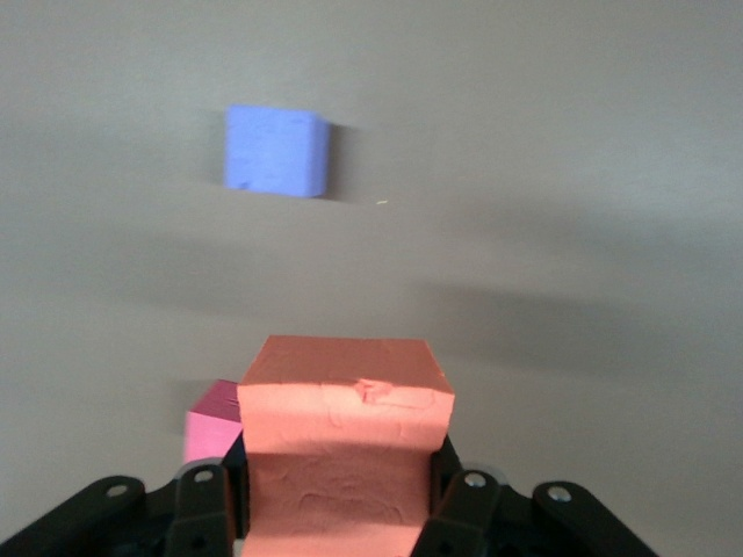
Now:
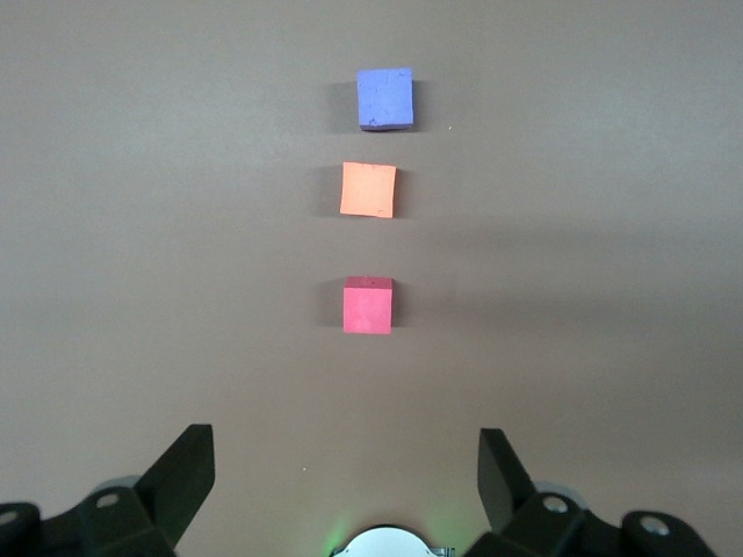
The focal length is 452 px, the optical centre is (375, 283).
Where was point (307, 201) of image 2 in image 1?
[170, 269]
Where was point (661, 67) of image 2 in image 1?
[715, 165]
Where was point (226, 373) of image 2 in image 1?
[53, 466]
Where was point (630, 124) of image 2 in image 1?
[653, 241]
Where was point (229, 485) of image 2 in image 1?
out of view
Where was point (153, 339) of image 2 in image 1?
out of view
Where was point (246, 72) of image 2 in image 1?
[97, 75]
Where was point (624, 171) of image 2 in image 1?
[630, 305]
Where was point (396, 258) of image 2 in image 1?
hidden
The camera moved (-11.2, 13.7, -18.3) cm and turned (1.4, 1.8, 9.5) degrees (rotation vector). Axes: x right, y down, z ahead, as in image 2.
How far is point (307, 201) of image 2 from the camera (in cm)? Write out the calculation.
In image 1: (170, 269)
Lens distortion: small
With the camera's turn undone = (170, 269) rotated by (-1.4, -1.8, -9.5) degrees = (154, 316)
Shift in x = 154 - 307 = -153 px
Pixels from centre = 154 - 375 = -221 px
Depth = (focal length × move right - pixels from centre × move ahead) / shift = (452 × (-11.2) - (-221) × (-18.3)) / (-153) = (-5062.4 - 4044.3) / (-153) = -9106.7 / (-153) = 59.5 cm
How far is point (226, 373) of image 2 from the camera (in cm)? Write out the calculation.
In image 1: (53, 466)
Lens distortion: small
With the camera's turn undone = (53, 466) rotated by (-1.4, -1.8, -9.5) degrees = (64, 537)
Shift in y = 537 - 373 = 164 px
Pixels from centre = 537 - 283 = 254 px
Depth = (focal length × move down - pixels from centre × move ahead) / shift = (452 × 13.7 - 254 × (-18.3)) / 164 = (6192.4 - (-4648.2)) / 164 = 10840.6 / 164 = 66.1 cm
